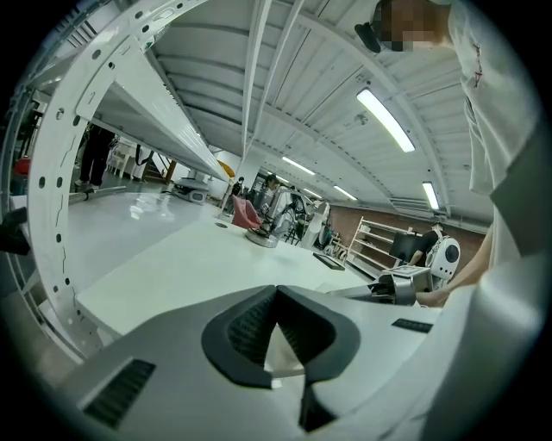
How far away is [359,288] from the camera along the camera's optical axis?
0.527 feet

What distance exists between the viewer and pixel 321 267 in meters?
0.504

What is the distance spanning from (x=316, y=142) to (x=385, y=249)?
431.1cm

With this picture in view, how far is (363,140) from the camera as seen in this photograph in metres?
2.027

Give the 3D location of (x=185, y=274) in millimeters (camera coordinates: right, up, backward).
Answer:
(-146, -88, -178)

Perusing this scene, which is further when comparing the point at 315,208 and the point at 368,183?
the point at 368,183

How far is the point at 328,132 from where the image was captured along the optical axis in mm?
2285

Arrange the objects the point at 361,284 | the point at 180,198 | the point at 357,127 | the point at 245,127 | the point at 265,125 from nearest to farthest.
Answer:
the point at 361,284 < the point at 245,127 < the point at 180,198 < the point at 357,127 < the point at 265,125

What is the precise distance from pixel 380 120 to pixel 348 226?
433.3 cm

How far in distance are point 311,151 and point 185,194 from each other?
3.303 meters

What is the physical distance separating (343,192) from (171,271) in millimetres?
5301

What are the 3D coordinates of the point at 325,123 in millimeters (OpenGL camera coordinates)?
(970, 1865, -2072)

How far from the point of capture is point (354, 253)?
447.3 cm

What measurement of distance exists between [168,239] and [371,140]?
308.2cm

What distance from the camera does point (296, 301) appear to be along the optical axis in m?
0.079

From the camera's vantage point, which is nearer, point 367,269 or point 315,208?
point 315,208

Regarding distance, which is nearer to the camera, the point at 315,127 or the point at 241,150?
the point at 241,150

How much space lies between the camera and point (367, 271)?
4.014m

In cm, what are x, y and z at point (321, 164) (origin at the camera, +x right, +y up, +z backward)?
(144.3, 176.2, -375.8)

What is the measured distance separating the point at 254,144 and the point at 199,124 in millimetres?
3276

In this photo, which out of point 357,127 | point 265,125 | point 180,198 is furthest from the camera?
point 265,125

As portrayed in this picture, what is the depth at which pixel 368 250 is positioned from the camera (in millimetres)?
4219

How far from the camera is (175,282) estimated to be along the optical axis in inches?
5.92
